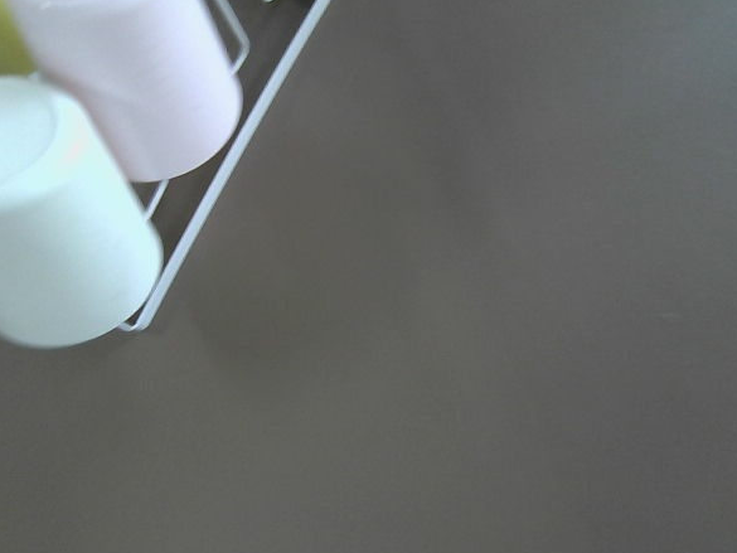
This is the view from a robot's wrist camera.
Question: How far back from the lens is the surface at (417, 164)? A rough figure will do.
Answer: 329 millimetres

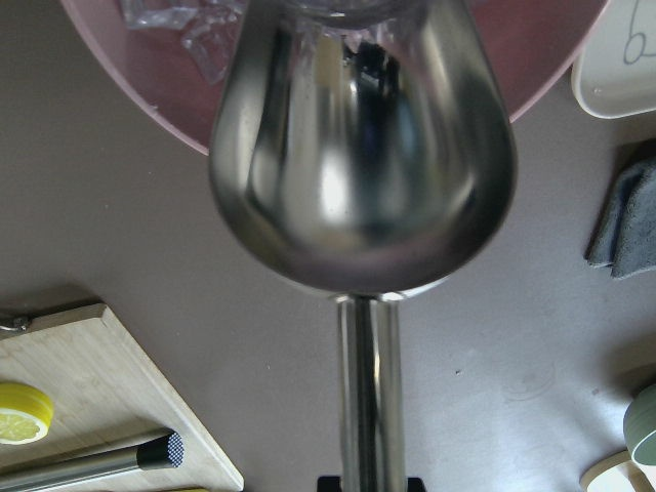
Question: How far back from the lens is the surface at (44, 291)? A rough figure will do.
Answer: 355 millimetres

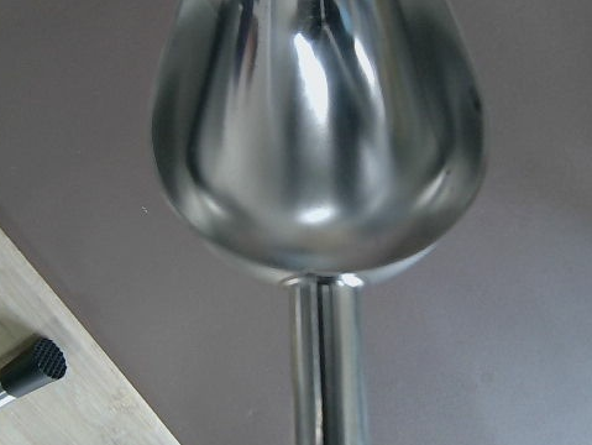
Question: How far back from the lens is the surface at (381, 343)? A rough figure will do.
Answer: 460 millimetres

